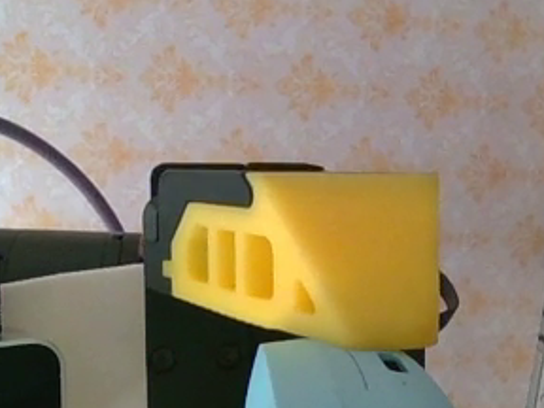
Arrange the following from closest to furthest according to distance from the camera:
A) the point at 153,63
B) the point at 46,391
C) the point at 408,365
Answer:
the point at 408,365 < the point at 46,391 < the point at 153,63

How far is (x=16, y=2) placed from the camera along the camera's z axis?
2.201ft

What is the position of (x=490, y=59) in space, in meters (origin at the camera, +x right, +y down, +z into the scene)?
(0.215, -0.143, 0.711)

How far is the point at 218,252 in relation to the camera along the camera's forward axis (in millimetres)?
140

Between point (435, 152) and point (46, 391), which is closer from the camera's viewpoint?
point (46, 391)

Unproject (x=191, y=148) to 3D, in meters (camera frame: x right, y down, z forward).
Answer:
(-0.072, -0.051, 0.713)

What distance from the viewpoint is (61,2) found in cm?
67.3

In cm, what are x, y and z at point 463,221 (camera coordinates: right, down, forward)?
(20.0, 1.9, 75.4)

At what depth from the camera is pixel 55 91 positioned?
0.69 m

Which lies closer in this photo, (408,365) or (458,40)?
(408,365)

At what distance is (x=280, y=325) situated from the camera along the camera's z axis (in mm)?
122

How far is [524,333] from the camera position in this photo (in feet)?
2.60

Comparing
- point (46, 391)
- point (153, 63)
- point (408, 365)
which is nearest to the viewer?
point (408, 365)

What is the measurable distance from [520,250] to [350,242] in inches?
27.58

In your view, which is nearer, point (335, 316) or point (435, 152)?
point (335, 316)

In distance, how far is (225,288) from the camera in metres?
0.14

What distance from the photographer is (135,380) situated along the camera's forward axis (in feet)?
0.63

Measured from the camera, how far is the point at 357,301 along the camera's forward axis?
0.11m

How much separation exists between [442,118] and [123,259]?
52.5cm

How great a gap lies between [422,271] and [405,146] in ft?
2.06

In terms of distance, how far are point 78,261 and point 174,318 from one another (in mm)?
89

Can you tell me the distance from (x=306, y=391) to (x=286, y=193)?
0.136 ft

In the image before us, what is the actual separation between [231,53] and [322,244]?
597 mm
